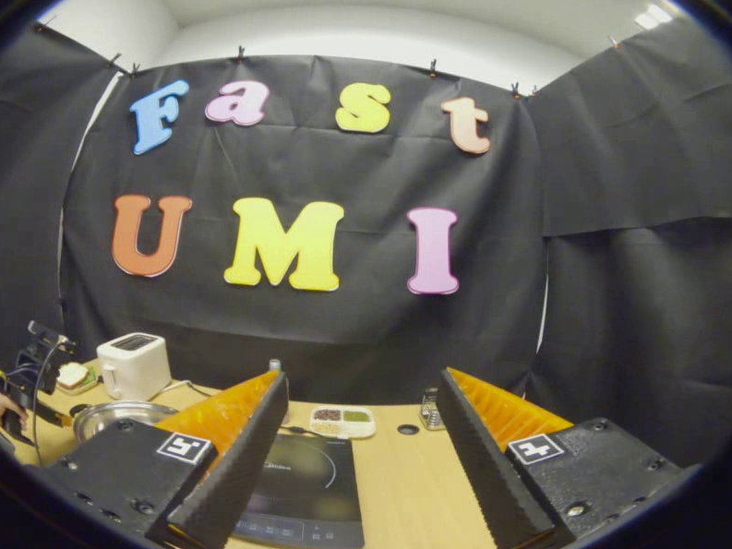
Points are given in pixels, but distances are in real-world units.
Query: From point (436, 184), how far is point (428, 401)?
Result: 0.76 meters.
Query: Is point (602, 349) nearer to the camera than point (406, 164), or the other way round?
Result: Point (602, 349).
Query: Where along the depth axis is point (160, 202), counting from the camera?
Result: 0.78 meters.
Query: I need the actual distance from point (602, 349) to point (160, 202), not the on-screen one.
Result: 1.47 meters.
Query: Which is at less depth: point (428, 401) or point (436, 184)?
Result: Point (428, 401).
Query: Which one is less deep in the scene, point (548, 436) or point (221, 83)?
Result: Point (548, 436).
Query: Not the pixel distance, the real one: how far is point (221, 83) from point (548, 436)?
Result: 1.35 meters.
